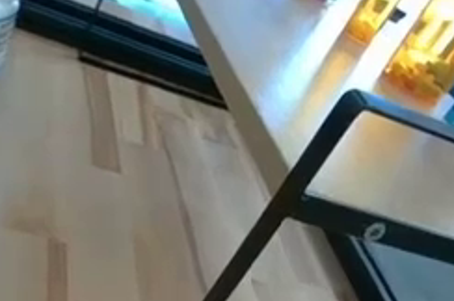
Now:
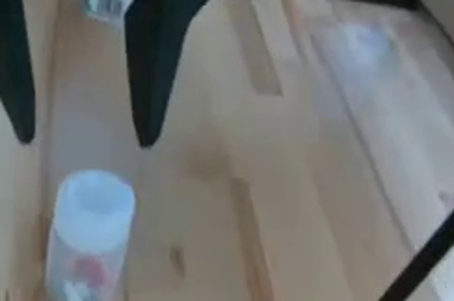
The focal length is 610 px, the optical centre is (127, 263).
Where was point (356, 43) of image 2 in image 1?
[199, 139]
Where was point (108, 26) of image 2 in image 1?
out of view
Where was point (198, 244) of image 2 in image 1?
[2, 296]
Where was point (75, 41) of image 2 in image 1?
out of view
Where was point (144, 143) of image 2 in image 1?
moved
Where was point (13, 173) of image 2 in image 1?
out of view
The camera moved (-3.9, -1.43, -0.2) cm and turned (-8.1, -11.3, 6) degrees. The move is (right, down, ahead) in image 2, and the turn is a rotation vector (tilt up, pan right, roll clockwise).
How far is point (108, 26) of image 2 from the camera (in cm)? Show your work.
Same point in image 1: out of view, so can't triangulate
Depth by eye ≈ 44.9 cm
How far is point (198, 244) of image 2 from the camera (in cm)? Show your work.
Same point in image 1: (2, 296)
Lens distortion: small
With the camera's turn undone = (2, 296) rotated by (8.1, 11.3, -6) degrees = (123, 216)
Disparity in x = 123 - 198 = -75 px
Pixels from centre = 123 - 127 = -4 px
Depth = (focal length × move right - pixels from centre × move ahead) / disparity = (610 × (-3.9) - (-4) × (-0.2)) / (-75) = (-2379 - 0.8) / (-75) = -2379.8 / (-75) = 31.7 cm
